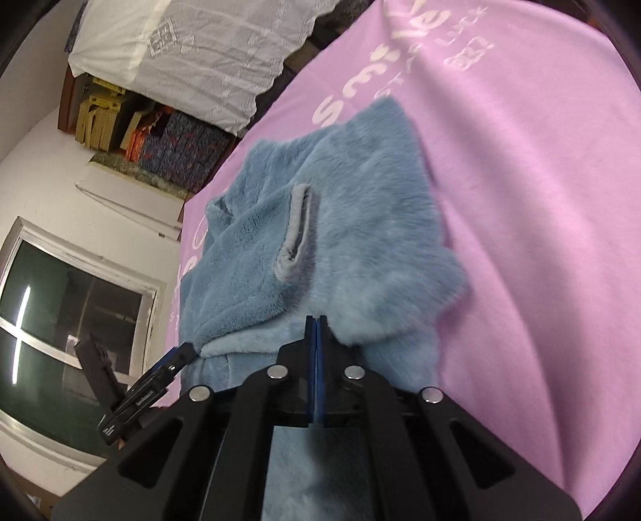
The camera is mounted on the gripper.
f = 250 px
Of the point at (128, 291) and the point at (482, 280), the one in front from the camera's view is the point at (482, 280).
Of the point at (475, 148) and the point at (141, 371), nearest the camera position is the point at (475, 148).
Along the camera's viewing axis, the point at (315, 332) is 10.5 cm out.
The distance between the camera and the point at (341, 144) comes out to 13.7 cm.
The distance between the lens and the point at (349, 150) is 13.2 cm.
